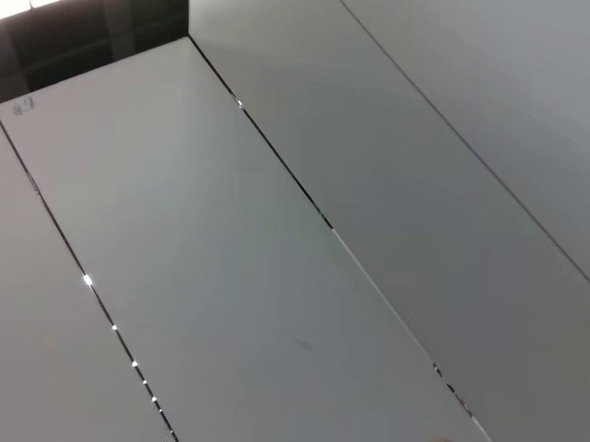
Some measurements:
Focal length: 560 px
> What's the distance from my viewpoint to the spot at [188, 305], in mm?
about 932 millimeters
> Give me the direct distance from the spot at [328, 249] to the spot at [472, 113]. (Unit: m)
about 0.42 meters
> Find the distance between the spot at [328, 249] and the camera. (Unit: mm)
about 1008 millimeters
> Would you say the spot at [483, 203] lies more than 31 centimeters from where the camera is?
yes
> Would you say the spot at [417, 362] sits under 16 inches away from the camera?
no
